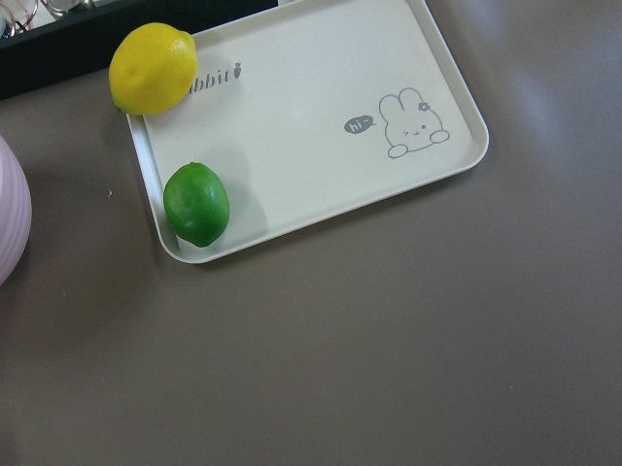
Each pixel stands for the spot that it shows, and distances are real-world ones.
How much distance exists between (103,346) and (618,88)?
0.523 m

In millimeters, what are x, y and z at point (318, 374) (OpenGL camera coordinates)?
(6, -114, -371)

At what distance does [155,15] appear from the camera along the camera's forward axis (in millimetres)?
424

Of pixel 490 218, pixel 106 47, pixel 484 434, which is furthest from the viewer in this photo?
pixel 106 47

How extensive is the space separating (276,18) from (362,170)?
7.25 inches

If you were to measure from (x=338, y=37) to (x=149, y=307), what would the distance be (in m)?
0.314

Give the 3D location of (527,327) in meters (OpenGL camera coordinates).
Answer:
(0.179, -0.076, -0.374)

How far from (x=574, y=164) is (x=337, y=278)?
0.238 metres

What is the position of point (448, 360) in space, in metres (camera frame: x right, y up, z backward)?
(0.112, -0.102, -0.370)

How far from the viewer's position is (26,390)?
0.377 m

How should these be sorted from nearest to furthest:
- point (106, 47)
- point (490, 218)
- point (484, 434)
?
point (484, 434) < point (490, 218) < point (106, 47)

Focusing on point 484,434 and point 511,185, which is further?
point 511,185

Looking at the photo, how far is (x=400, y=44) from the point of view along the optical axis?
1.458 ft

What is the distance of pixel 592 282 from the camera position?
38.1 cm

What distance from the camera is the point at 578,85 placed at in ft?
1.399

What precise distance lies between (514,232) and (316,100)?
0.713ft

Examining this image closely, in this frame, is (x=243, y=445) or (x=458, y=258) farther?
(x=458, y=258)

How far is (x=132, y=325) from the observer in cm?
38.7

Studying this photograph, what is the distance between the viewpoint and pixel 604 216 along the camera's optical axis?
1.294 ft

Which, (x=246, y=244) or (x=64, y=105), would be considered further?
(x=64, y=105)

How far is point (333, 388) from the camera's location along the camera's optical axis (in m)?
0.368

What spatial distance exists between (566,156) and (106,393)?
45.0cm

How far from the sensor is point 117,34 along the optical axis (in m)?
0.424
